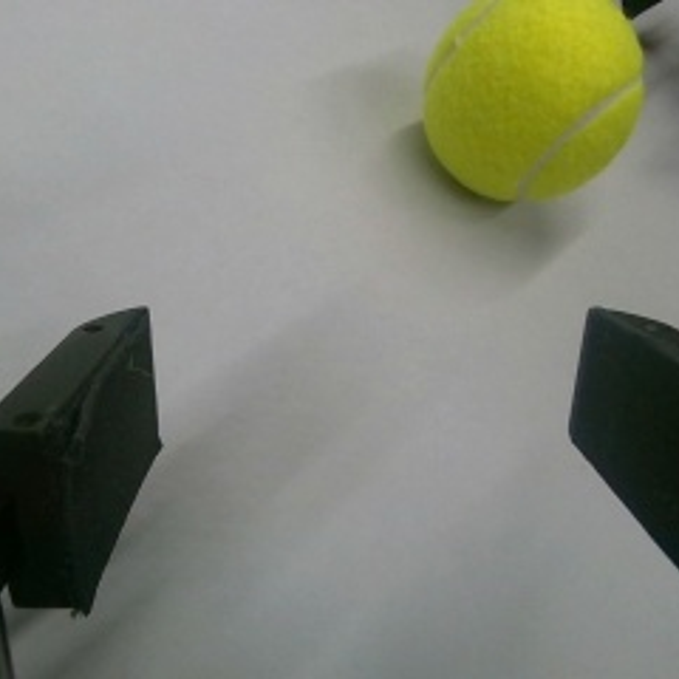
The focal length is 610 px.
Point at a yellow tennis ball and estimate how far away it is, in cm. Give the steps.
Position in the image: (533, 97)
Edge pixels: (425, 100), (640, 100)
Apparent span = 640 − 425 = 215 px
True span ≈ 6.1 cm
Depth = focal length × true span ÷ apparent span = 610 × 6.1 ÷ 215 = 17.3 cm
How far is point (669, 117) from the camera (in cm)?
29.5
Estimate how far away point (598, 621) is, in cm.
14.9
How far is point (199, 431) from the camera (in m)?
0.141
